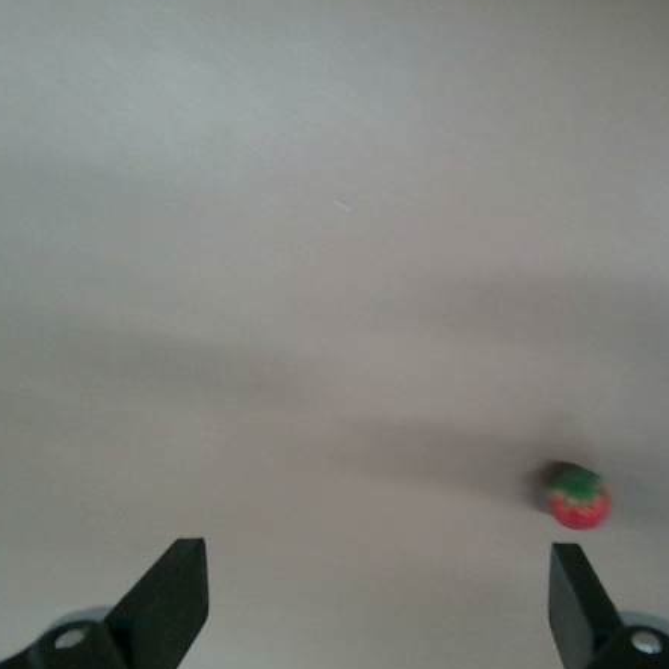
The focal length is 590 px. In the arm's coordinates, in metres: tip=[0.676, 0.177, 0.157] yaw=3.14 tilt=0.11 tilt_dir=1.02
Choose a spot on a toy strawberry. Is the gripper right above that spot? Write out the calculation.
Toy strawberry: at (577, 497)
Spot straight below the gripper: (416, 388)
Offset right in the picture ~ 0.084 m
Offset up in the picture ~ -0.053 m
Picture right, in the arm's axes = (cos(yaw), sin(yaw)) = (cos(3.14), sin(3.14)) = (-1.000, 0.002)
Picture up, in the arm's axes = (-sin(yaw), cos(yaw)) = (-0.002, -1.000)
Move = offset right * picture right + offset up * picture up = 0.084 * (-1.000, 0.002) + (-0.053) * (-0.002, -1.000) = (-0.084, 0.053) m
New position = tip + move = (0.676, 0.177) + (-0.084, 0.053) = (0.592, 0.230) m
Length of the move = sqrt((-0.084)**2 + 0.053**2) = 0.099 m
Lined up (within 0.02 m)? 0.099 >= 0.02, so no
